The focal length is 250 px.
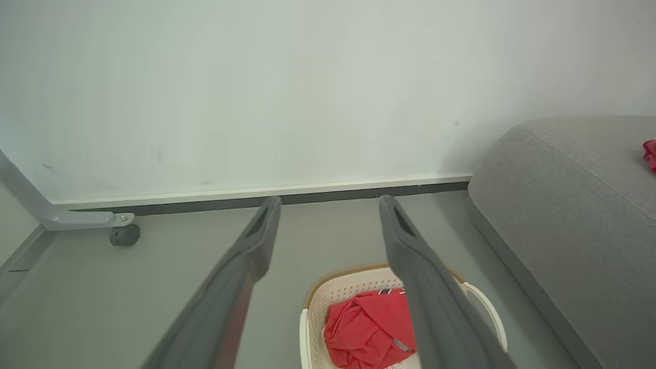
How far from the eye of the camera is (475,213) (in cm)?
64.9

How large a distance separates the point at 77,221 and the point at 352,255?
684mm

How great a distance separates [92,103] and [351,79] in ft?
1.804

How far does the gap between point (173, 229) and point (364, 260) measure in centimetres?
52.1

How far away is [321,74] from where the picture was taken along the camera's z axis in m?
0.525

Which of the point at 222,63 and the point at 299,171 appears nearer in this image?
the point at 222,63

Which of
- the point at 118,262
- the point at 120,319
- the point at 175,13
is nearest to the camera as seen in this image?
the point at 175,13

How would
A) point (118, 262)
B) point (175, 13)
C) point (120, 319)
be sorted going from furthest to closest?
point (118, 262), point (120, 319), point (175, 13)

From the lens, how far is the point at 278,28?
1.504ft

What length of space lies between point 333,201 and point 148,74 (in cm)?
54.4

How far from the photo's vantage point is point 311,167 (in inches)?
26.63

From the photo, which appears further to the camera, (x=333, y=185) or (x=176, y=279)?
(x=333, y=185)

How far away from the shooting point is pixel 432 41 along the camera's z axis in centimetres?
51.5

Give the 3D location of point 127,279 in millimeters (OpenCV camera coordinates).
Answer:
(-471, 194, 550)

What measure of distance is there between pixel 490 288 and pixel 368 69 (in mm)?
589

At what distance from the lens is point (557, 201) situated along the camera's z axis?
0.439m

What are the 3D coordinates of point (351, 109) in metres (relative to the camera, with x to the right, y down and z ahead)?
(0.052, -0.207, 0.588)

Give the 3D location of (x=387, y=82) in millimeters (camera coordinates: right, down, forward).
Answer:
(133, -260, 558)

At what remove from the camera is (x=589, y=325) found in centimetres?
38.8

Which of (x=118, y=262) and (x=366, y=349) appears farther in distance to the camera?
(x=118, y=262)

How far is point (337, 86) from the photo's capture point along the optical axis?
0.547m

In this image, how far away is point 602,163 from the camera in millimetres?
405

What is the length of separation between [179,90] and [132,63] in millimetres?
91
